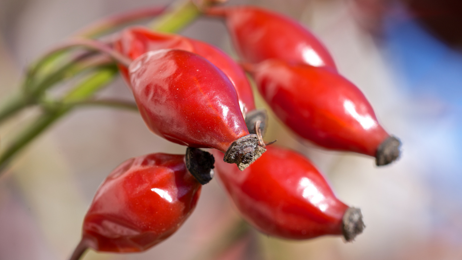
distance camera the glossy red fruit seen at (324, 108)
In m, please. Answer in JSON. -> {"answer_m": 0.083}
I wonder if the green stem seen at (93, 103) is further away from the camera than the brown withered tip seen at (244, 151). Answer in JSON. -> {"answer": true}
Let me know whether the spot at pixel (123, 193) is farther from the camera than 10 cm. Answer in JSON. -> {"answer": false}
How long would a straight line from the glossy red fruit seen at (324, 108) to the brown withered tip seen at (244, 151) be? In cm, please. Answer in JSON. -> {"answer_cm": 1.8}
